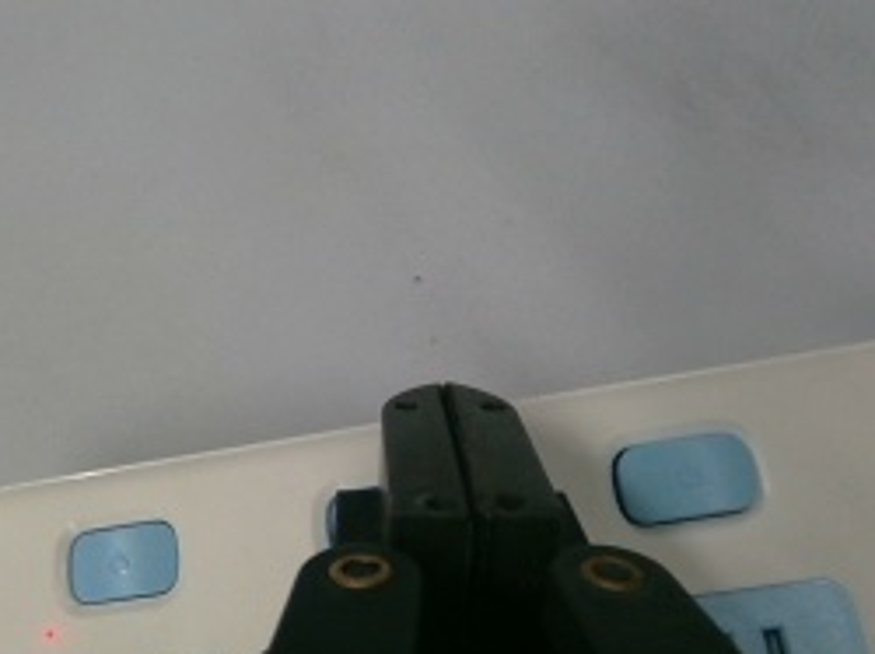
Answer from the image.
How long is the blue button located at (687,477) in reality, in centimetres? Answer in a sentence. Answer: From one end to the other, the blue button located at (687,477) is roughly 1.8 cm.
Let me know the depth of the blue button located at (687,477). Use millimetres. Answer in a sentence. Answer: The estimated depth of the blue button located at (687,477) from the camera is 105 mm.
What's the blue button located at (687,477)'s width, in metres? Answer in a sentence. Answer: The real-world width of the blue button located at (687,477) is close to 0.012 m.
